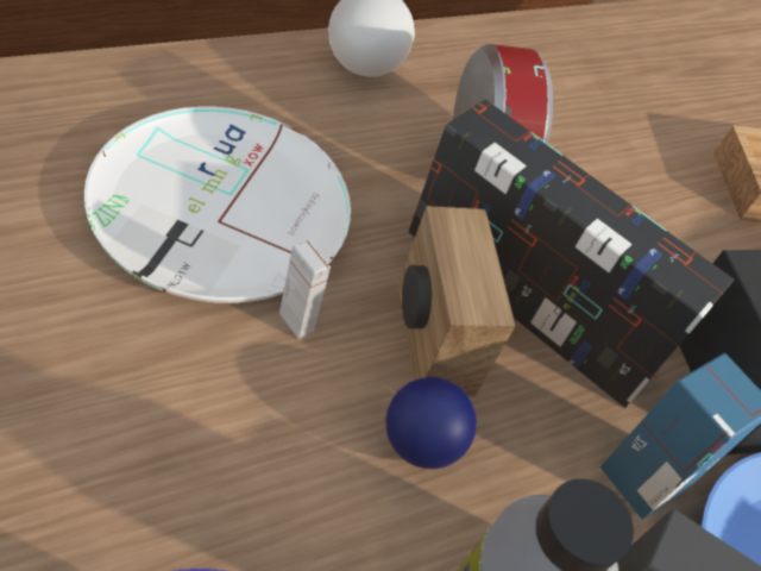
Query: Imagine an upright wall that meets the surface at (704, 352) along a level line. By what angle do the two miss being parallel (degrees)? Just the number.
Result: 0
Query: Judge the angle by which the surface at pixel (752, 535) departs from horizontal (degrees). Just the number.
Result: 0
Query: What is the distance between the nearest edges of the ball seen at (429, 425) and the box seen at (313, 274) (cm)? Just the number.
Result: 5.9
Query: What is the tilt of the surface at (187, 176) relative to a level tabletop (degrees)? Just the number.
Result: 0
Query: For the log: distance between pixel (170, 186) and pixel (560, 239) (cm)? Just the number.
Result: 21.8
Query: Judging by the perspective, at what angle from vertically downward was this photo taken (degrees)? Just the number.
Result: 40
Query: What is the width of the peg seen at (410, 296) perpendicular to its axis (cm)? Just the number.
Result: 3.2
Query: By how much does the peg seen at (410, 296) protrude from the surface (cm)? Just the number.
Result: 0.7
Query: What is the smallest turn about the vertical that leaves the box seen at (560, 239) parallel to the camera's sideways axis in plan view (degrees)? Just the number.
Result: 42
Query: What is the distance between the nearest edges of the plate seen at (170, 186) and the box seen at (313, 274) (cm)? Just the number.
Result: 0.5
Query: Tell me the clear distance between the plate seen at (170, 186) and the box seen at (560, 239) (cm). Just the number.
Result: 3.6
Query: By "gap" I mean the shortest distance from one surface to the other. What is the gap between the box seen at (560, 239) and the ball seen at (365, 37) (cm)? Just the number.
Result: 10.3
